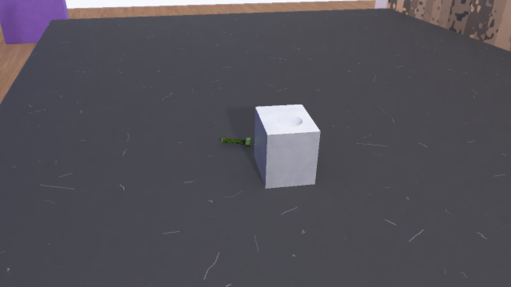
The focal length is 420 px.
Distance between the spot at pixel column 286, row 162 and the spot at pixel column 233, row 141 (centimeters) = 10
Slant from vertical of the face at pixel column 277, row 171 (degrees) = 0
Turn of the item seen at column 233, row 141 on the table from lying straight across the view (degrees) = 8
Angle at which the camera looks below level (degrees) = 29
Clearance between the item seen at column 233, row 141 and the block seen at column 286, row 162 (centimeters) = 2
